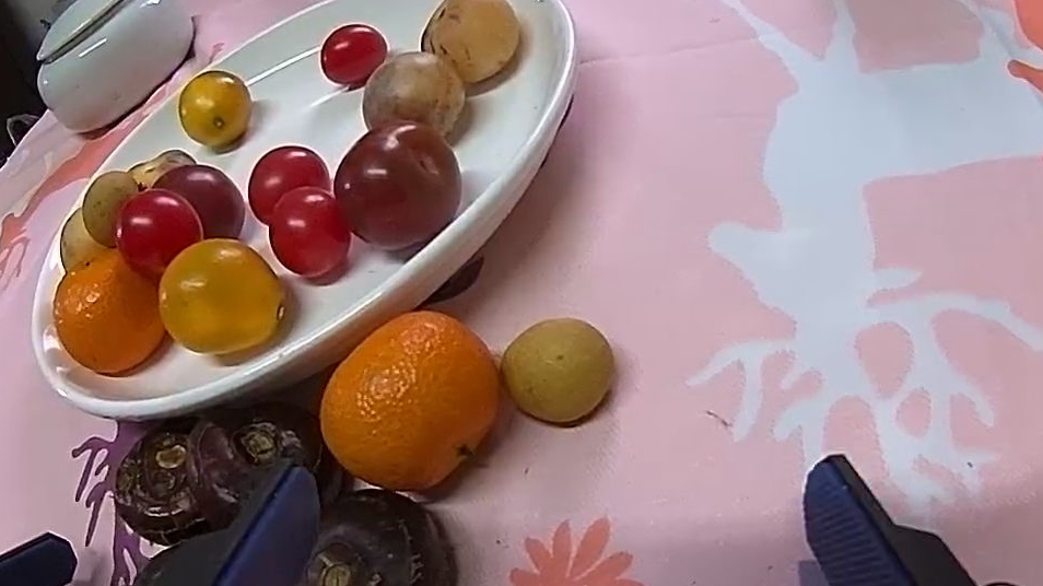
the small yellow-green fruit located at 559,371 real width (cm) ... 2.8
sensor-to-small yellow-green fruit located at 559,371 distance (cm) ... 15.7
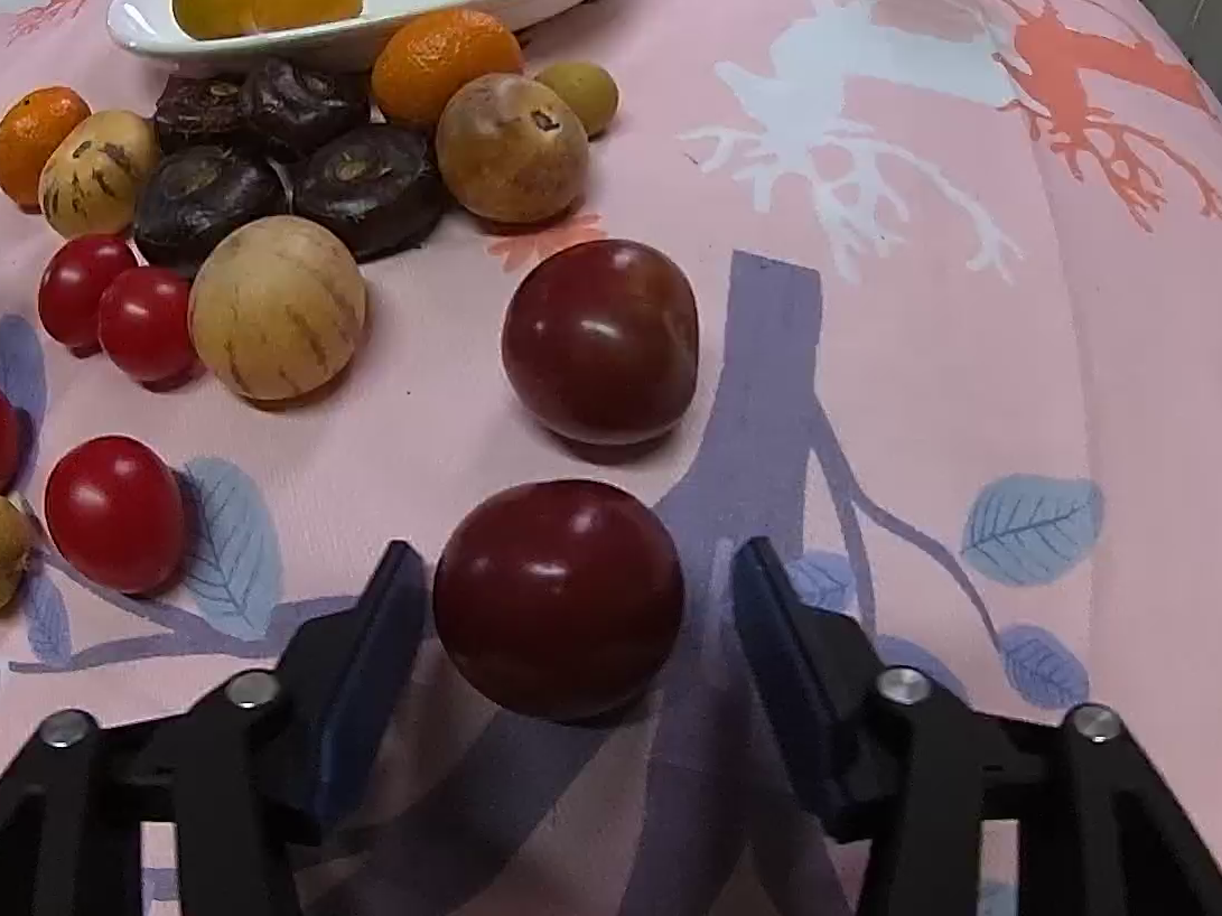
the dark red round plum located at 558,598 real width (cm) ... 3.9
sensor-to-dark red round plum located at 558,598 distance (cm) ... 9.3
